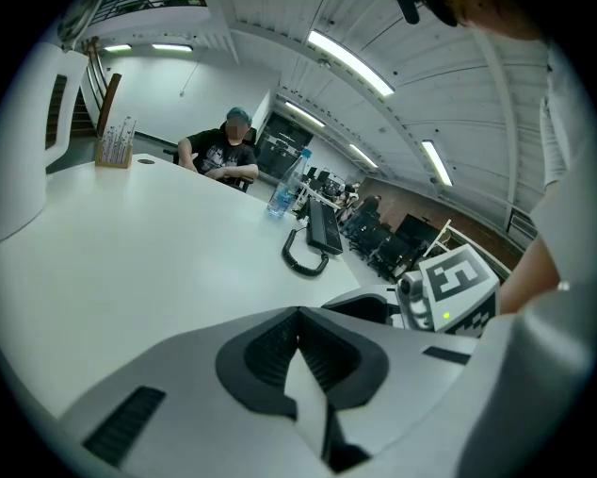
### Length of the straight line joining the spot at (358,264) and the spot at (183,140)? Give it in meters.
3.364

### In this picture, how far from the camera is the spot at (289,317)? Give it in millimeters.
92

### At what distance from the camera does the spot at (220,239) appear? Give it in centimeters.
22.7

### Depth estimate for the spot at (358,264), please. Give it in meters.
2.985

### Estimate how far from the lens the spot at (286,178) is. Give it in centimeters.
42.9

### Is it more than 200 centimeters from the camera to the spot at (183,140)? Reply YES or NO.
NO

